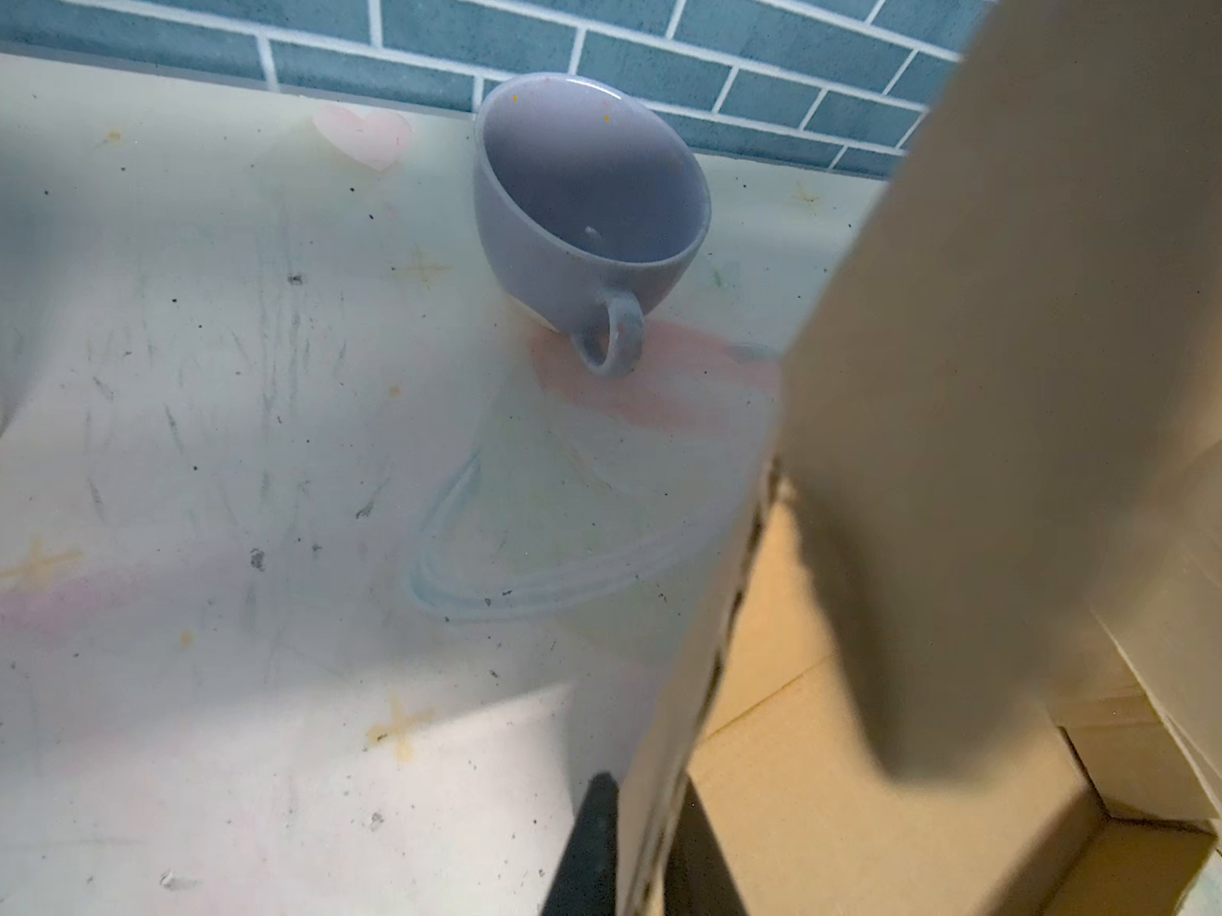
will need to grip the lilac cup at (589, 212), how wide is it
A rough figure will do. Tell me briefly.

Looks like 10 cm.

